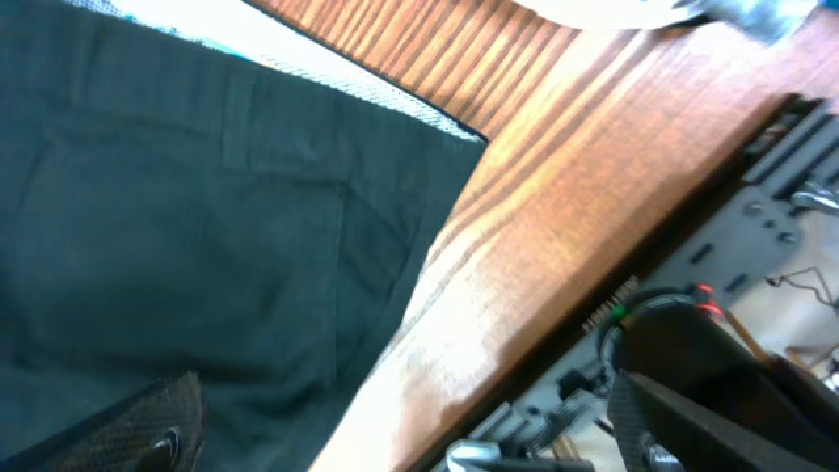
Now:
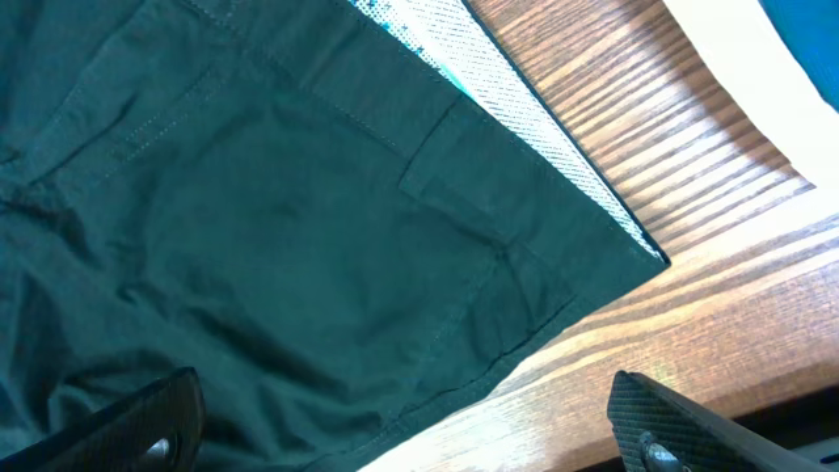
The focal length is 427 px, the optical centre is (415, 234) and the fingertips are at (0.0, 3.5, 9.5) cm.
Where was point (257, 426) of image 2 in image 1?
[214, 439]
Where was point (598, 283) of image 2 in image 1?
[437, 184]
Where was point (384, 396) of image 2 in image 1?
[310, 363]
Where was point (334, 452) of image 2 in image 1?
[298, 433]
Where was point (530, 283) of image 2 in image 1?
[382, 207]
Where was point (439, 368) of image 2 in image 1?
[345, 316]
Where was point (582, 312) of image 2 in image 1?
[439, 216]
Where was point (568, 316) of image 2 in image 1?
[429, 224]
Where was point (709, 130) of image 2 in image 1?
[470, 10]
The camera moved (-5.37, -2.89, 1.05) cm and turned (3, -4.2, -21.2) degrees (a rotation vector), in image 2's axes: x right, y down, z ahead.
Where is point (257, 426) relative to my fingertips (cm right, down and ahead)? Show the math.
Match in image 1: (214, 439)
Lens distortion: small
Without the rotation = (214, 439) rotated by (-3, 4.2, 21.2) degrees = (184, 378)
Shift in x = 184 - 257 = -73 px
Pixels from centre = 184 - 415 = -231 px
Depth = (focal length * move right - pixels from centre * move ahead) / shift = (427 * (-5.37) - (-231) * 1.05) / (-73) = (-2292.99 - (-242.55)) / (-73) = -2050.44 / (-73) = 28.1 cm
Right of the camera: about -10.5 cm
Down from the camera: about 12.8 cm
From the fingertips = (right, down, depth) - fingertips = (-10.5, 12.8, 28.1) - (0.0, 3.5, 9.5) = (-10.5, 9.3, 18.6) cm
Between the fingers? no
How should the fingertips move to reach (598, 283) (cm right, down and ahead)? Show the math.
Match in image 1: (437, 184)
Lens distortion: small
Without the rotation = (437, 184) rotated by (-3, 4.2, 21.2) degrees = (480, 223)
Shift in x = 480 - 598 = -118 px
Pixels from centre = 480 - 415 = 65 px
Depth = (focal length * move right - pixels from centre * move ahead) / shift = (427 * (-5.37) - 65 * 1.05) / (-118) = (-2292.99 - 68.25) / (-118) = -2361.24 / (-118) = 20.0 cm
Right of the camera = (x - centre x) * depth / focal length = (598 - 415) * 20.0 / 427 = 8.6 cm
Down from the camera = (y - centre y) * depth / focal length = (283 - 234) * 20.0 / 427 = 2.3 cm
From the fingertips = (right, down, depth) - fingertips = (8.6, 2.3, 20.0) - (0.0, 3.5, 9.5) = (8.6, -1.2, 10.5) cm
Between the fingers? no
